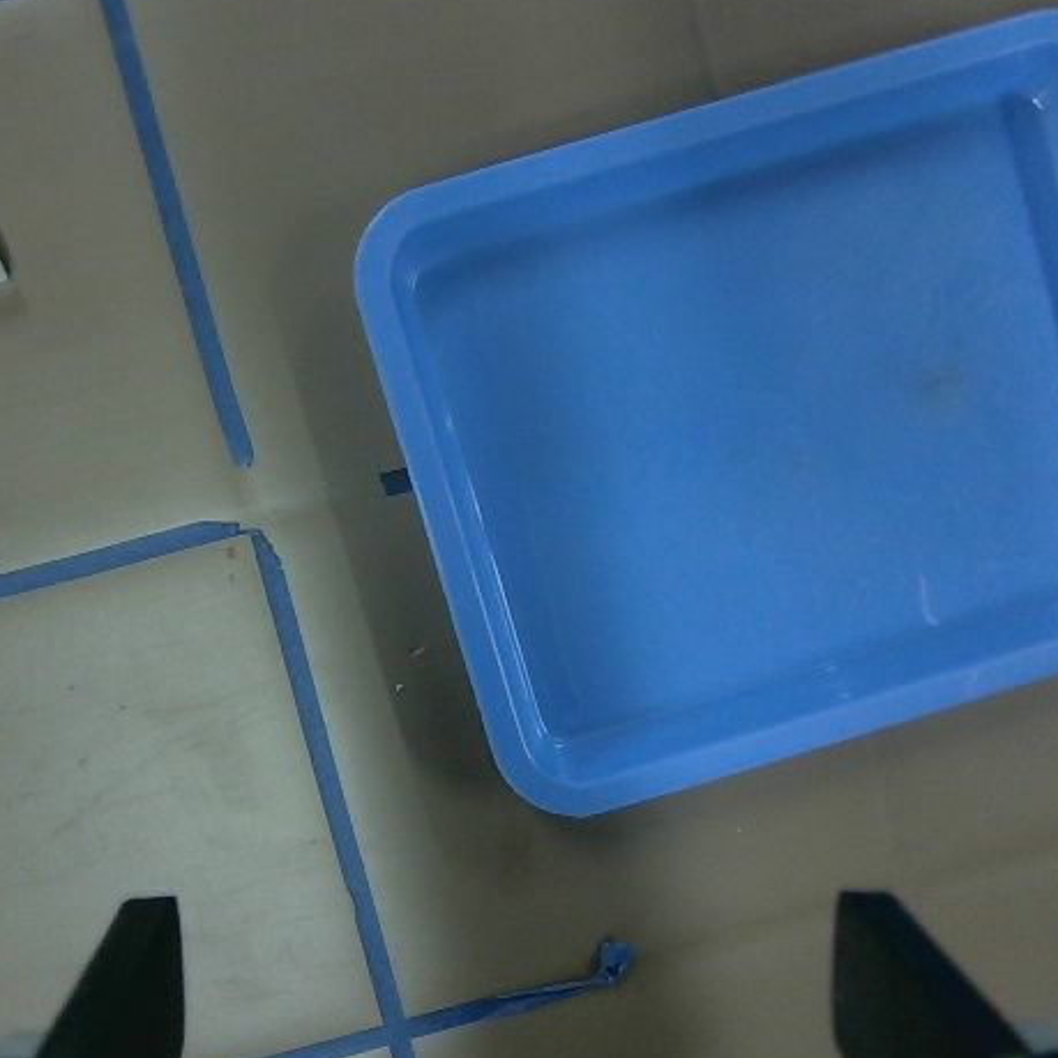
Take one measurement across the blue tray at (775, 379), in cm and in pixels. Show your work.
Real size ≈ 25.7 cm
Edges: (721, 101), (904, 720)
Size in pixels = sqrt((904 - 721)^2 + (720 - 101)^2) = 645 px
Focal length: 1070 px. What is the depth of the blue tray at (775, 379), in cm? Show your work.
Depth = focal length * real size / size in pixels = 1070 * 25.7 / 645 = 42.6 cm
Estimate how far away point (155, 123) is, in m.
0.429
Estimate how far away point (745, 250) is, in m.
0.446
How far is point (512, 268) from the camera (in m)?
0.440
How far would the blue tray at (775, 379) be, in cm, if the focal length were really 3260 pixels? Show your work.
Depth = focal length * real size / size in pixels = 3260 * 25.7 / 645 = 129.9 cm
